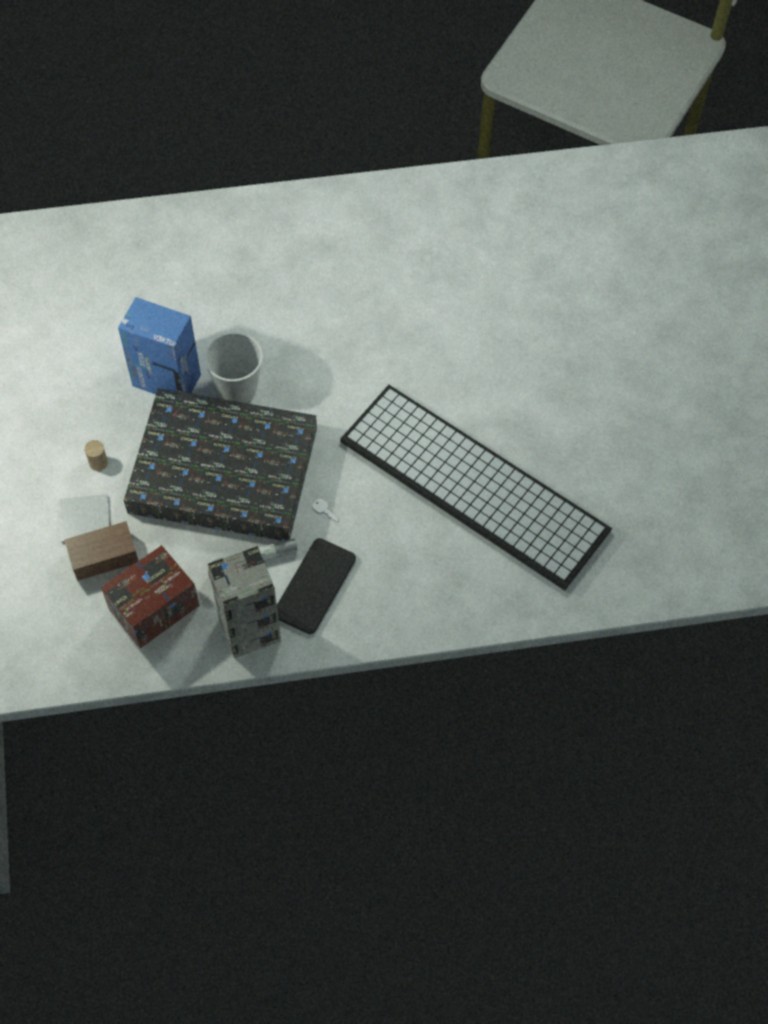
Input: How far from the camera would you say the cup at (x=234, y=365) is?
Output: The cup at (x=234, y=365) appears at a camera distance of 2.51m.
Input: Need the farther of the phone at (x=315, y=585) and the spot at (x=241, y=918) from the camera.
Output: In terms of distance to the camera, between the phone at (x=315, y=585) and the spot at (x=241, y=918) the larger belongs to the spot at (x=241, y=918).
Input: Work out how far the block at (x=101, y=550) is from the camera's viewpoint.
Output: The camera's distance to the block at (x=101, y=550) comes out to 2.33m.
Input: Which is nearest the camera out of the box at (x=245, y=601) and the spot at (x=715, y=697)?
Output: From the camera's viewpoint, the closer of the box at (x=245, y=601) and the spot at (x=715, y=697) is the box at (x=245, y=601).
Input: How far is the box at (x=245, y=601) located from the cup at (x=234, y=365)?
Output: A straight line from the box at (x=245, y=601) to the cup at (x=234, y=365) would be 0.52m long.
